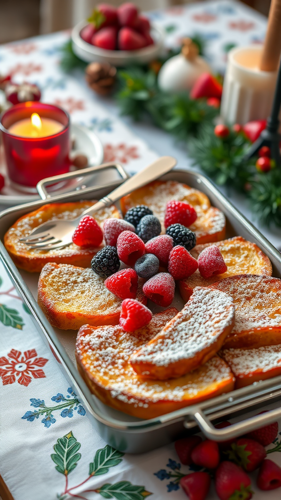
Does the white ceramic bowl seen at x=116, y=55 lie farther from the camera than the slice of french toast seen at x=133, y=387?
Yep

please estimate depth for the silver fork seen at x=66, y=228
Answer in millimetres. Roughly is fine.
718 mm

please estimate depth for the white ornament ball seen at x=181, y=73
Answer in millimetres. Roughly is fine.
934 mm

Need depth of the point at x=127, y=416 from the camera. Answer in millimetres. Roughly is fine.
589 mm

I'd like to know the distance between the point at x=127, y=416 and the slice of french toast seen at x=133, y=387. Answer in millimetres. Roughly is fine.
25 mm

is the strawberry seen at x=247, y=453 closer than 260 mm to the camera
Nope

